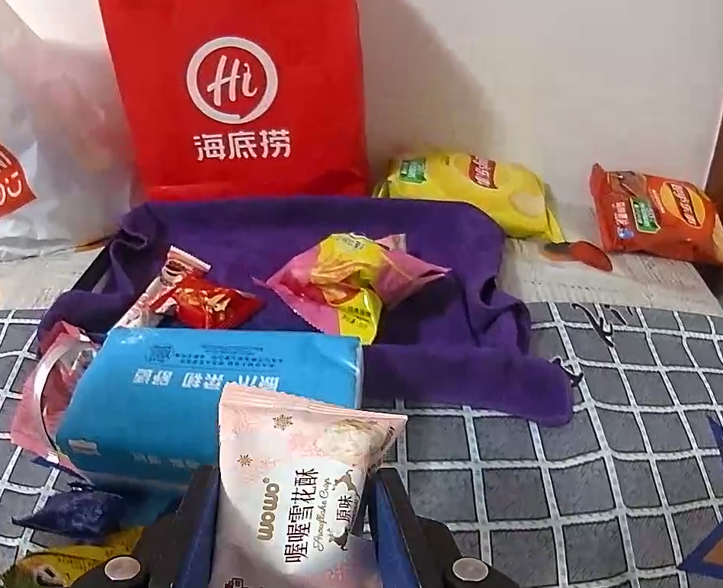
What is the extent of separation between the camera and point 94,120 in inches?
16.52

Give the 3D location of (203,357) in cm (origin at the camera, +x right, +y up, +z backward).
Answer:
(-8.2, -3.2, -23.3)

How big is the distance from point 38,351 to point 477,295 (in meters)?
0.339

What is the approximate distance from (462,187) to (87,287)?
357 mm

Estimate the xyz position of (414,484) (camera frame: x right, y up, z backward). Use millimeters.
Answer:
(31, -103, -241)

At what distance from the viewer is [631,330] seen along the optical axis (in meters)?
0.336

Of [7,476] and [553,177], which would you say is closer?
[7,476]

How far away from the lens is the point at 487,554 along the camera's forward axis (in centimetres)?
20.6

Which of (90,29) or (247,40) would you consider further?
(90,29)

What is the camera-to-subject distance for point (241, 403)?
0.123 metres

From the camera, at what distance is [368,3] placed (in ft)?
1.396

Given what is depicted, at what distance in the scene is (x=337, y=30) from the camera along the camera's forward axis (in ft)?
1.126

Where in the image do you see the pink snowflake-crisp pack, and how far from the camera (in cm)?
[298, 528], 9.4 cm

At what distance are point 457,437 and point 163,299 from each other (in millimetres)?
233

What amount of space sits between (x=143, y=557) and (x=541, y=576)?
206mm

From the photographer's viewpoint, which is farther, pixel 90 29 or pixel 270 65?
pixel 90 29

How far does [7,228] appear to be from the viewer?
41.5cm

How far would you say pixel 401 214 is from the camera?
1.425 feet
